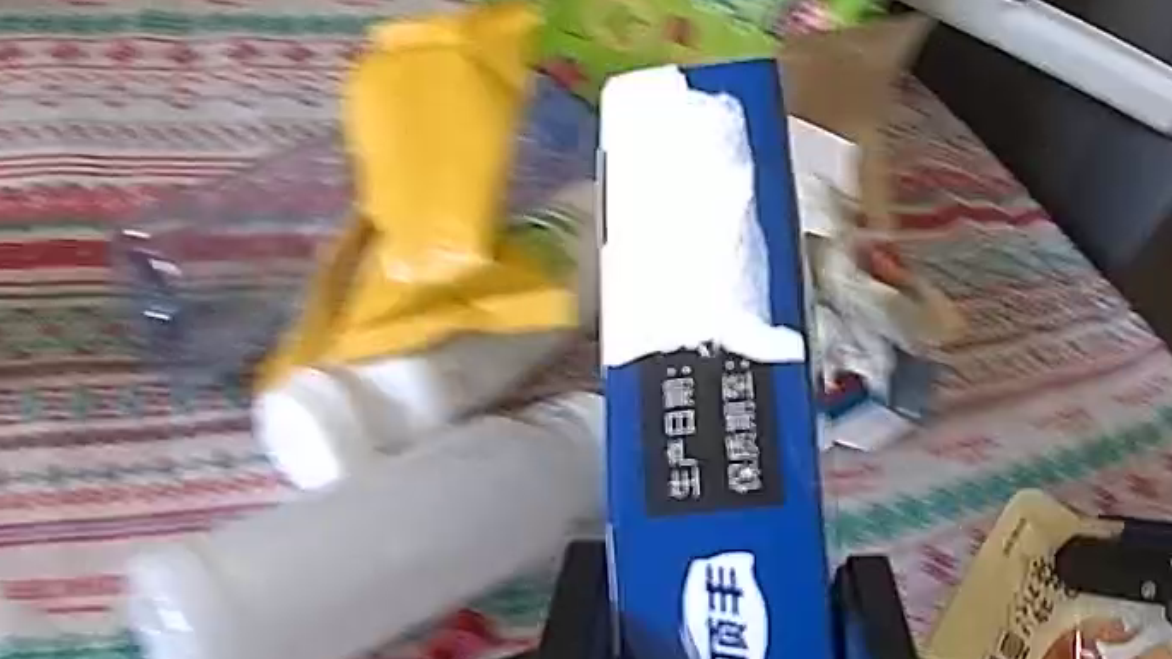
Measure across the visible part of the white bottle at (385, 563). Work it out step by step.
Actual span ≈ 4.4 cm
Edge pixels: (350, 475), (412, 628)
Span in pixels = √((412 − 350)² + (628 − 475)²) = 165 px
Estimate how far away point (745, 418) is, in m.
0.116
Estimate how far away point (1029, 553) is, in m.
0.299
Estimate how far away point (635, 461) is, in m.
0.115
